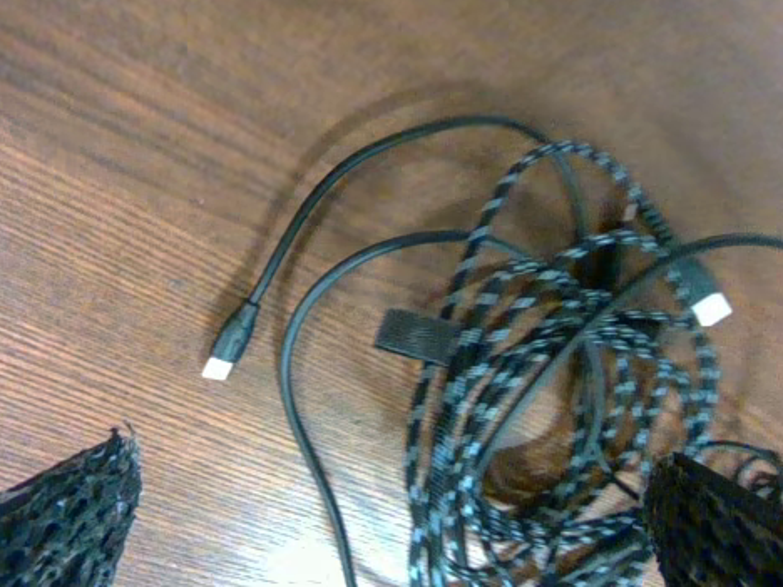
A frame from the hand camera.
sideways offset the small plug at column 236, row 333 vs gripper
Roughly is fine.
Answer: Left 5 cm.
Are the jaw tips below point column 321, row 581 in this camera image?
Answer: No.
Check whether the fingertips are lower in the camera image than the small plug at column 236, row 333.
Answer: Yes.
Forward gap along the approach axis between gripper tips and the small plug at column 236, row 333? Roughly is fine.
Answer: 8 cm.
